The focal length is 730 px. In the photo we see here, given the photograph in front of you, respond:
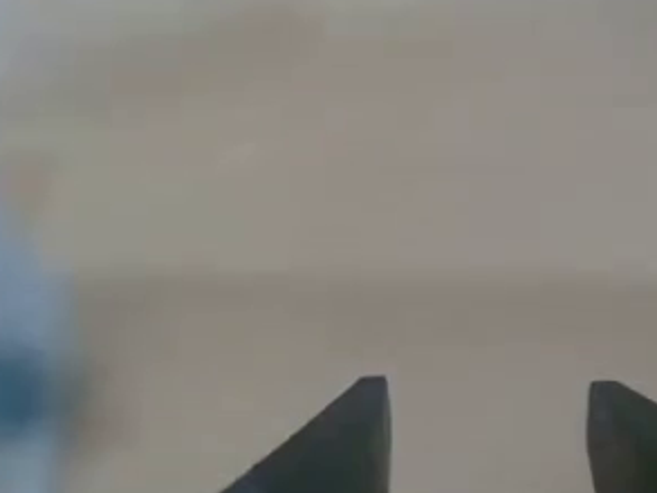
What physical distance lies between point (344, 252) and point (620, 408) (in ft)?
0.400

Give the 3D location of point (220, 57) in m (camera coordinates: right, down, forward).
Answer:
(-0.037, -0.066, 0.269)

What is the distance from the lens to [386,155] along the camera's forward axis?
218 mm

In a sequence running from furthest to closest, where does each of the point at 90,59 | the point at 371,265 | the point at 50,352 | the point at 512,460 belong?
the point at 90,59, the point at 50,352, the point at 371,265, the point at 512,460

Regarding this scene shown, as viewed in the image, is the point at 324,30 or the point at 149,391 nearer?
the point at 149,391

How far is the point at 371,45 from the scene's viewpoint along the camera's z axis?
0.786 feet

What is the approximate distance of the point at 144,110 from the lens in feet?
0.898

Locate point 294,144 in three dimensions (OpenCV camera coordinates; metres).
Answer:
(-0.010, -0.032, 0.236)

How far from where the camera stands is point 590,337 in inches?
6.56

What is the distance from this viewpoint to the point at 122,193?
0.854ft

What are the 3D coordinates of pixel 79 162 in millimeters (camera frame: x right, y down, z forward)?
(-87, -29, 277)

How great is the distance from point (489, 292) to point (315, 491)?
126 mm

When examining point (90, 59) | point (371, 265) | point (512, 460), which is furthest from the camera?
point (90, 59)

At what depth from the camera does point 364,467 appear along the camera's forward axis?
8.0 cm

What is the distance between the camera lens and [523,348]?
17.3 centimetres

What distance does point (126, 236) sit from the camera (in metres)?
0.251

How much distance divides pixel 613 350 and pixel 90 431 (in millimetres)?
150

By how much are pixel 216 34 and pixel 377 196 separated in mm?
102

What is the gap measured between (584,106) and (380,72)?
0.222ft

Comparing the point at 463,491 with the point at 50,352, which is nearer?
the point at 463,491

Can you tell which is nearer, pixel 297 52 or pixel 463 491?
pixel 463 491

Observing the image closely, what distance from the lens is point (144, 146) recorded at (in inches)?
10.46

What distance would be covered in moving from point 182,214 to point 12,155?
9.1 centimetres
